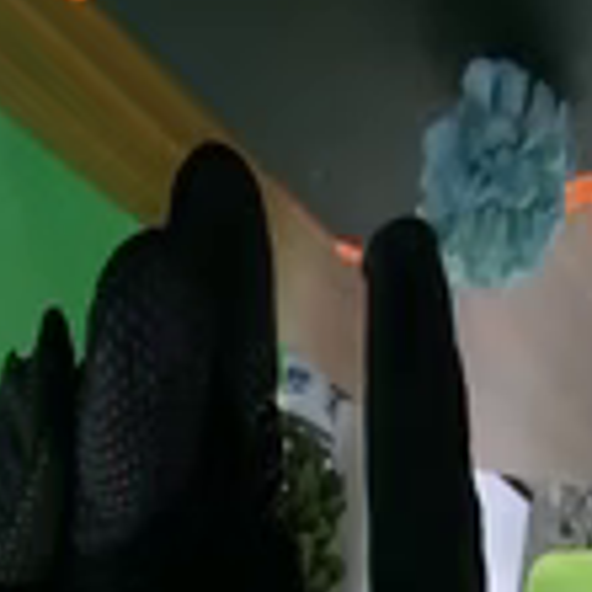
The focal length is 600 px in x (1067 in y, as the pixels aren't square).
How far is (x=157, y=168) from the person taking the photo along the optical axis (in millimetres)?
312

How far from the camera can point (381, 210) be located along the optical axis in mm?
254

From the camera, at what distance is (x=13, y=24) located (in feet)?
0.852

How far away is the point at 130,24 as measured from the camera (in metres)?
0.228

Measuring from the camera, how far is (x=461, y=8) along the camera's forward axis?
170mm

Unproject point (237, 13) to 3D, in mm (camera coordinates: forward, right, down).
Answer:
(203, -20, -52)

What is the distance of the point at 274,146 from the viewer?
0.827ft

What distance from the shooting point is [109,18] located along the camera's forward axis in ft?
0.759

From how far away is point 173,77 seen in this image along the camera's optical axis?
245 mm

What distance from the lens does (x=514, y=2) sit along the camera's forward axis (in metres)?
0.164

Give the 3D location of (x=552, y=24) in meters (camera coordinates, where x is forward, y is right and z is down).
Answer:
(0.164, 0.066, -0.039)

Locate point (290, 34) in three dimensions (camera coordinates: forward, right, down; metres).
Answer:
(0.200, -0.002, -0.047)
